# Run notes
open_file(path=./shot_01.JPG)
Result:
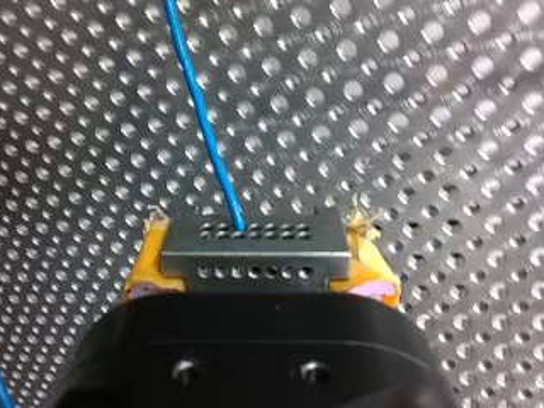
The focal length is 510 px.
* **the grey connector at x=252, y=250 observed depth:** 116 mm.
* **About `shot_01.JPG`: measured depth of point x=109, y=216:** 345 mm.
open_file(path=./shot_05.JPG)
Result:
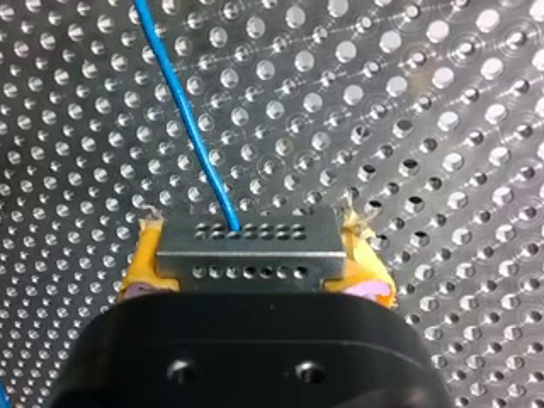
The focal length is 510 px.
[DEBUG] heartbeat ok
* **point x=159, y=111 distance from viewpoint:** 280 mm.
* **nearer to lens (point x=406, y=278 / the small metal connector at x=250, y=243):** The small metal connector at x=250, y=243.
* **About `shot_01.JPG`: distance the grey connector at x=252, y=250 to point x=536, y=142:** 184 mm.
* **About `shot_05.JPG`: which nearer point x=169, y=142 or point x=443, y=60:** Point x=443, y=60.
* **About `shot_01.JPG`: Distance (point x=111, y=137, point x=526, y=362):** 278 mm.
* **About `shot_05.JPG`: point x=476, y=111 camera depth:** 233 mm.
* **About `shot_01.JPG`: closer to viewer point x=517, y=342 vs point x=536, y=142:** Point x=536, y=142.
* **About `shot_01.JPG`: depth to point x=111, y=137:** 318 mm.
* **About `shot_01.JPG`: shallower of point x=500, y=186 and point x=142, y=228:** Point x=500, y=186.
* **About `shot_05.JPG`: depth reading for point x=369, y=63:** 236 mm.
